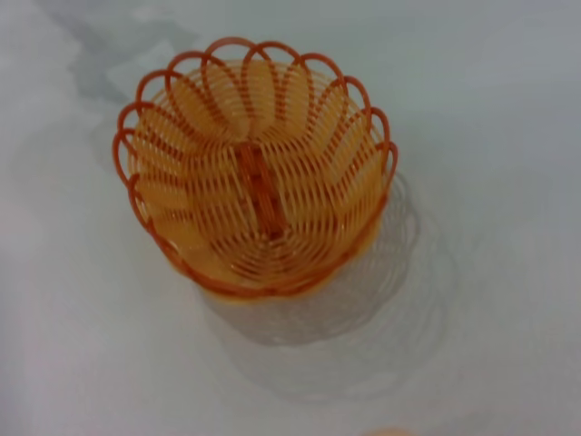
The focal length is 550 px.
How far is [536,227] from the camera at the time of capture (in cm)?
31.0

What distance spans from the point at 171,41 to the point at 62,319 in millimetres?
262

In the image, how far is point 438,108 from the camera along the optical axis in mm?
383

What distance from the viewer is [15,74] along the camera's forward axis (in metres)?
0.436

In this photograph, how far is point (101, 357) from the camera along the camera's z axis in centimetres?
27.1

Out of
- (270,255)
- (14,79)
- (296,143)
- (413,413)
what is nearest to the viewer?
(413,413)

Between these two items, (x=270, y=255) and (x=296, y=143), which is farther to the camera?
(x=296, y=143)

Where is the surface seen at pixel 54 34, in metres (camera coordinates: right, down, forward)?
(-0.206, -0.158, 0.474)

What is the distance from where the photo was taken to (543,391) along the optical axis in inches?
9.78

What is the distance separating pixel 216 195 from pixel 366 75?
17.3cm

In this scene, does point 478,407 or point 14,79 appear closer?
point 478,407

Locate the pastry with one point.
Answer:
(390, 431)

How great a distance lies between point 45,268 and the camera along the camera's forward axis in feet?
1.016

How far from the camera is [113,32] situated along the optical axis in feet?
1.546

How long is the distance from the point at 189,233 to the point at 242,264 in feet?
0.108

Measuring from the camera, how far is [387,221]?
1.047 feet

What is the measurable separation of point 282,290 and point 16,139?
0.783ft

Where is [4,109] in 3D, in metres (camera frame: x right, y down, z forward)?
(-0.215, -0.081, 0.408)
